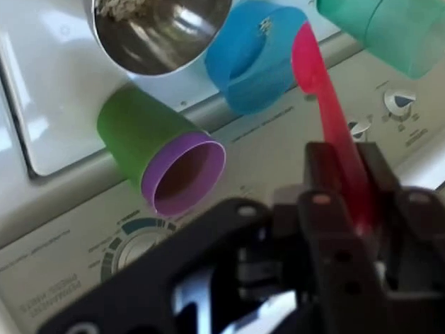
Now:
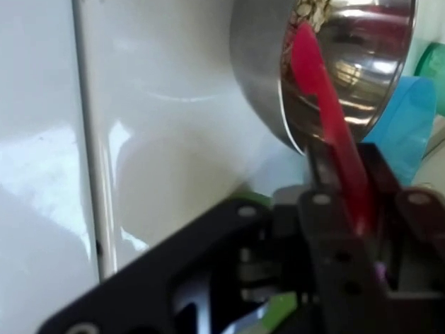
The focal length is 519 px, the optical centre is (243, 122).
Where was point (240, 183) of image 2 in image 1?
[124, 83]
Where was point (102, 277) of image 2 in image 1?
[20, 135]
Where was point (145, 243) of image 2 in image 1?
[49, 116]
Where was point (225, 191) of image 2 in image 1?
[112, 88]
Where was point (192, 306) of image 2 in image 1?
on the gripper
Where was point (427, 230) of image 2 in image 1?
on the gripper
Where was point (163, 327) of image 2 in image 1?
on the gripper
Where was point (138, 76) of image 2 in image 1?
[24, 16]
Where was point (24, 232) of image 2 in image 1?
out of view
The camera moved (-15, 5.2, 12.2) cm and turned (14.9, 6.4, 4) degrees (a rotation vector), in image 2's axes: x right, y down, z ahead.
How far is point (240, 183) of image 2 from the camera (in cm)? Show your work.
In image 1: (124, 83)
Lens distortion: small
With the camera's turn undone = (124, 83) rotated by (-14.9, -6.4, -4) degrees = (61, 231)
Shift in x = 61 - 240 = -179 px
Pixels from centre = 61 - 243 = -182 px
Depth = (focal length · move right - pixels from centre · move ahead) / shift = (519 · (-15) - (-182) · 12.2) / (-179) = (-7785 - (-2220.4)) / (-179) = -5564.6 / (-179) = 31.1 cm
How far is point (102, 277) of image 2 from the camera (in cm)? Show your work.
In image 1: (20, 135)
Lens distortion: small
With the camera's turn undone = (20, 135) rotated by (-14.9, -6.4, -4) degrees = (-59, 299)
Shift in x = -59 - 102 = -161 px
Pixels from centre = -59 - 243 = -302 px
Depth = (focal length · move right - pixels from centre · move ahead) / shift = (519 · (-15) - (-302) · 12.2) / (-161) = (-7785 - (-3684.4)) / (-161) = -4100.6 / (-161) = 25.5 cm
